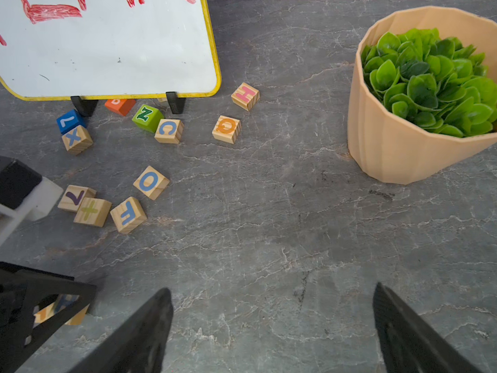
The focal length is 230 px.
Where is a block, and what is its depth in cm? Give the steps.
Pixel: (151, 181)
Edge pixels: (141, 174), (162, 191)
Apparent size = √((162 - 141)² + (191 - 174)²) = 27 px
True size ≈ 3.4 cm
Depth = focal length × true size / apparent size = 230 × 3.4 / 27 = 29.0 cm
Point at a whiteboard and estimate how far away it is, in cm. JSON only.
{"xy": [93, 33], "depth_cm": 29.4}
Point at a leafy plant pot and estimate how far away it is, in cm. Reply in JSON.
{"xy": [396, 151], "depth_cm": 20.2}
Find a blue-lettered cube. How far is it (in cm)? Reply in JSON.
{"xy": [70, 119], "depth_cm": 34.6}
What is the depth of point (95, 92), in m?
0.344
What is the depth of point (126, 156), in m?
0.329
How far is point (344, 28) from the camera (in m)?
0.394
